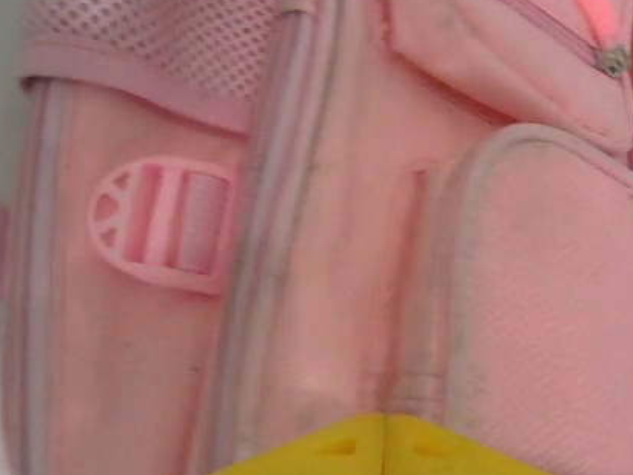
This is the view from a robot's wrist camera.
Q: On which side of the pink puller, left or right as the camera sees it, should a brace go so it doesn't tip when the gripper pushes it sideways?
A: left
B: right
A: B
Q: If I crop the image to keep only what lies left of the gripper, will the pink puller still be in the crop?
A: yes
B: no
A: B
